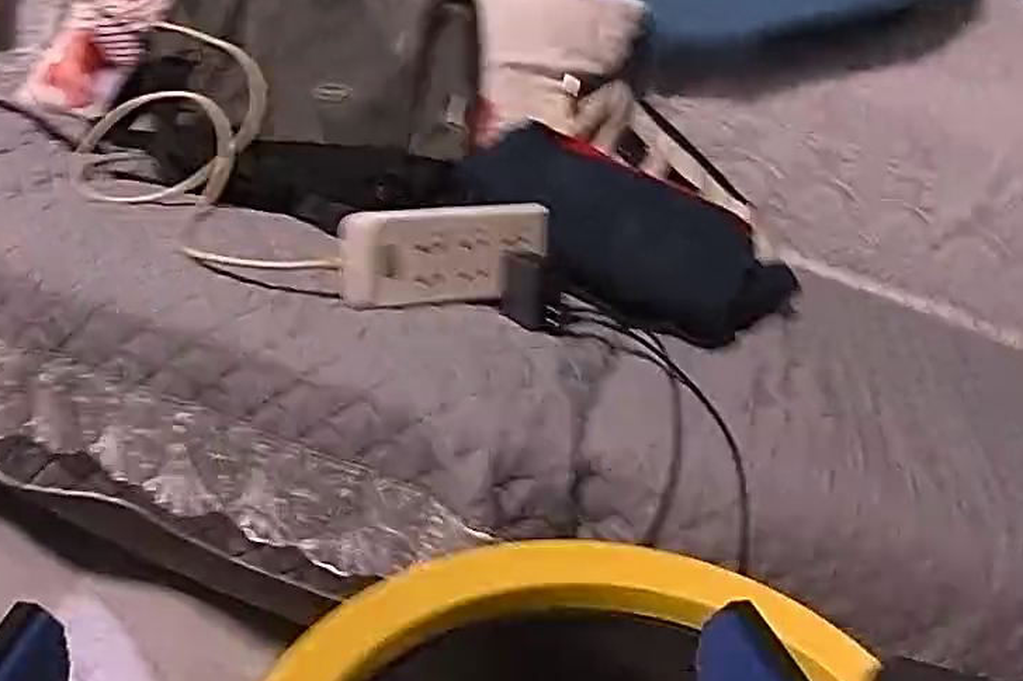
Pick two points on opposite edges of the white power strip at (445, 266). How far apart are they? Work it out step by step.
Real size: about 8.1 cm
Opposite edges: (442, 207), (447, 301)
Apparent size = sqrt((447 - 442)^2 + (301 - 207)^2) = 94 px
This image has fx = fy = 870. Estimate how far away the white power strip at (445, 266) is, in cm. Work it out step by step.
Depth = focal length * real size / apparent size = 870 * 8.1 / 94 = 75.0 cm
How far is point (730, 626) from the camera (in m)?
0.11
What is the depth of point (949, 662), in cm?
61.2
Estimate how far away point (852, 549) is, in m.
0.61
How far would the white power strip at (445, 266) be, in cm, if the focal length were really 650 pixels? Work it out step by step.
Depth = focal length * real size / apparent size = 650 * 8.1 / 94 = 56.0 cm
